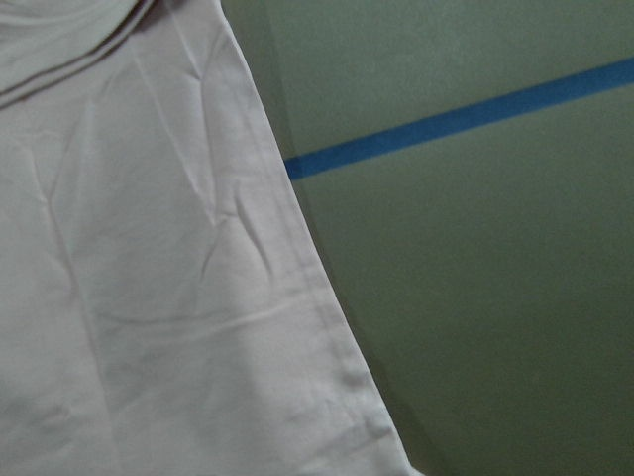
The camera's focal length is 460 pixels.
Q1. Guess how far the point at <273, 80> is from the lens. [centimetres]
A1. 20.5

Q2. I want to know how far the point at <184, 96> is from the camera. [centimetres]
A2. 20.6

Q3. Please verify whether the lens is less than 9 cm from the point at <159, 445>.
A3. No.

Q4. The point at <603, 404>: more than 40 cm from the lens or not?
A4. No.

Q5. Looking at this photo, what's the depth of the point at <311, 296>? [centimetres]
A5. 19.2

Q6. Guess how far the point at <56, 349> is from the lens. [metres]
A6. 0.205

